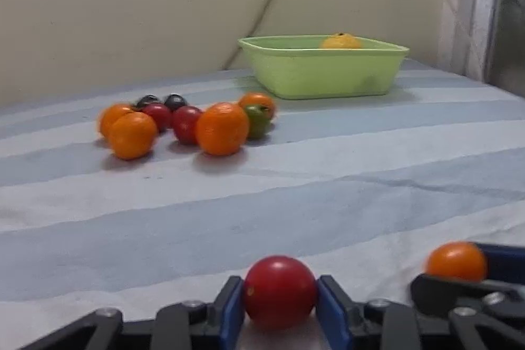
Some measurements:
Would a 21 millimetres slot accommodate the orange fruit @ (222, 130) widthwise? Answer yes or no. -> no
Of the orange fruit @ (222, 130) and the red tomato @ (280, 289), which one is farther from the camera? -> the orange fruit
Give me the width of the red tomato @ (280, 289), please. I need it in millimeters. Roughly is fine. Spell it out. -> twenty-six millimetres
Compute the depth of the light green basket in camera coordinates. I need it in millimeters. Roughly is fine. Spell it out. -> three hundred seventy-seven millimetres
